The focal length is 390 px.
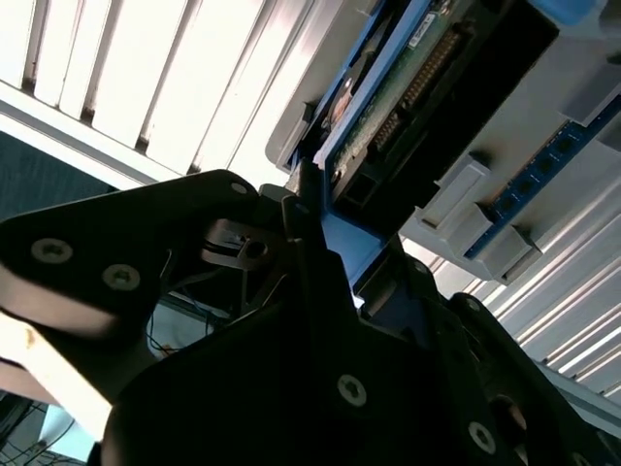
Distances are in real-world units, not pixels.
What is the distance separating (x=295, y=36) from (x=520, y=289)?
263mm

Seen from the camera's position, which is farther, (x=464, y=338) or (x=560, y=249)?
(x=560, y=249)

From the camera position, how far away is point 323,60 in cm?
23.5

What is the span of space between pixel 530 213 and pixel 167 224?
0.270 meters

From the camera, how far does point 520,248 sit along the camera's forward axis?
272mm

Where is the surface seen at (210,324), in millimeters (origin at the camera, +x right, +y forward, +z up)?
(-303, 1172, -287)

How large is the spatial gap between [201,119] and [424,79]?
196 mm

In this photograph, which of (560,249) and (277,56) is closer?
(277,56)

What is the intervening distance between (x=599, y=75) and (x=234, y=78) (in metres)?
0.222

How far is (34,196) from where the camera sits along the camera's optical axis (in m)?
1.241

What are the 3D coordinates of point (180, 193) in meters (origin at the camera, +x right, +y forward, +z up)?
(-0.032, 0.095, 0.009)

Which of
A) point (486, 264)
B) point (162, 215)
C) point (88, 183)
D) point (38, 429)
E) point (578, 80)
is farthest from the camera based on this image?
point (38, 429)

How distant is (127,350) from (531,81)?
25.8cm

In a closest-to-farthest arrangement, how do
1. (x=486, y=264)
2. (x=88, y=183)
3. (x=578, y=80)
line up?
(x=578, y=80) < (x=486, y=264) < (x=88, y=183)

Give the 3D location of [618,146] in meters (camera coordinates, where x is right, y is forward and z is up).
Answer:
(0.196, 0.241, 0.054)

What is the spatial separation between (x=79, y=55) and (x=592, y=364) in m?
0.491

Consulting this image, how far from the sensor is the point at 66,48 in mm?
241

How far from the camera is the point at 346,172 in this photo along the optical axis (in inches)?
4.68

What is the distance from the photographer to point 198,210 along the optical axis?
9.3cm

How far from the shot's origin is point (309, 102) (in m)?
0.246

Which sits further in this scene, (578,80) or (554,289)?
(554,289)

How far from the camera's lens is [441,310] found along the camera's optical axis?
0.098 m

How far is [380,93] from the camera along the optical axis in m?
0.129
